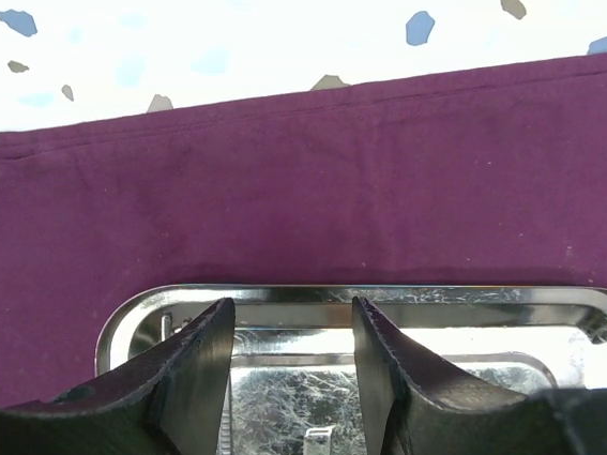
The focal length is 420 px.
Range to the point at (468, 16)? about 0.176m
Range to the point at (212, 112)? about 0.175m
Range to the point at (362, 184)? about 0.179m
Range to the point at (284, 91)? about 0.176m
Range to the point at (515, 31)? about 0.177m
